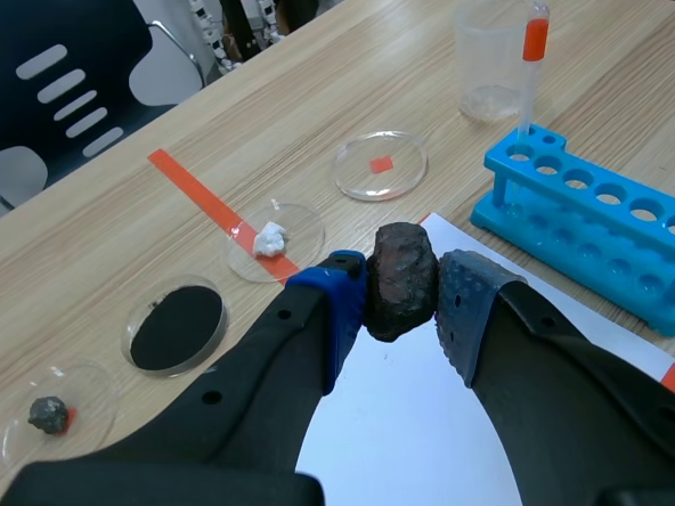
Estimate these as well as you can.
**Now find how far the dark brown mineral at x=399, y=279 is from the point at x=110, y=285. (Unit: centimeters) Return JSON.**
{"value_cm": 37.0}

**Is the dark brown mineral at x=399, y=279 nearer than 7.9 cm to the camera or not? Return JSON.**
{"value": false}

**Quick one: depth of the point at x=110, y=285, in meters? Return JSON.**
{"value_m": 0.416}

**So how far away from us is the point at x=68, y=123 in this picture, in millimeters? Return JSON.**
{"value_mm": 1061}

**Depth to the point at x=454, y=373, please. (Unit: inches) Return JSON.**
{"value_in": 11.7}

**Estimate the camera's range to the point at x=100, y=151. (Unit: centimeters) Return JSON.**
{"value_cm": 115.5}

